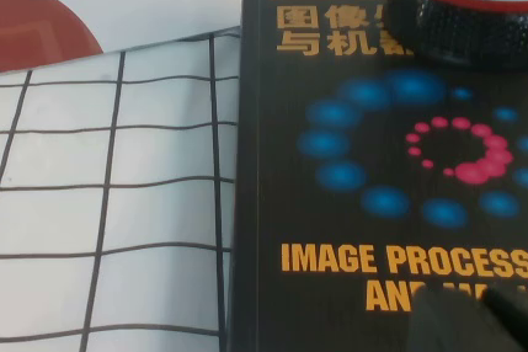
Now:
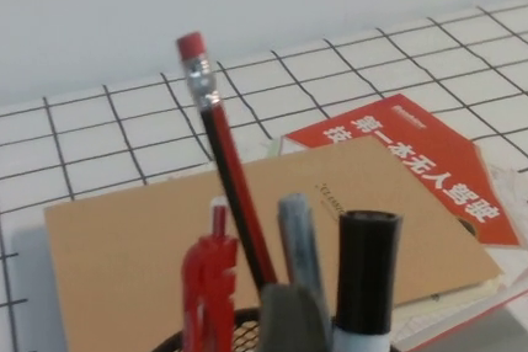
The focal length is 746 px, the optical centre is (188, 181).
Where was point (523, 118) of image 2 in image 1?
out of view
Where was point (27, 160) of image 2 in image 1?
out of view
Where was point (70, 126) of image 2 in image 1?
out of view
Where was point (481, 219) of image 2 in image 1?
out of view
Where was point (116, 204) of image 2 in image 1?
out of view
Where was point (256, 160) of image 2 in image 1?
out of view
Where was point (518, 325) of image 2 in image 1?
out of view
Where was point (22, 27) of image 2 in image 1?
out of view
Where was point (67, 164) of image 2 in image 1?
out of view
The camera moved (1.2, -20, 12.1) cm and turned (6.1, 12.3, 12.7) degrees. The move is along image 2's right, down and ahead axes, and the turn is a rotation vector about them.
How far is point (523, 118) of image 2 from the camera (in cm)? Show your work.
In image 1: out of view, so can't triangulate
Depth ≈ 52.1 cm
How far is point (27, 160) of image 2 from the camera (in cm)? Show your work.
In image 1: out of view, so can't triangulate
Depth ≈ 54.5 cm
